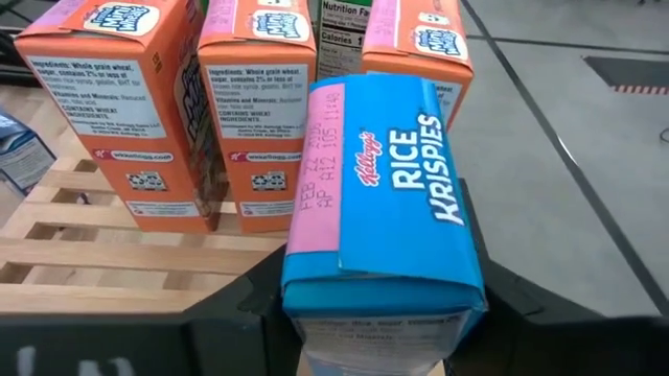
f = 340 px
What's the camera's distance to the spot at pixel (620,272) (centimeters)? 135.3 centimeters
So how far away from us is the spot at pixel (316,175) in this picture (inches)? 3.1 inches
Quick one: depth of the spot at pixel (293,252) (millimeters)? 68 millimeters
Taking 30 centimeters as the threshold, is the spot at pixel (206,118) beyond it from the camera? no
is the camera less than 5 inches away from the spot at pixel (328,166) yes
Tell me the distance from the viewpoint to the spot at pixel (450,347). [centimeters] 7.8 centimeters
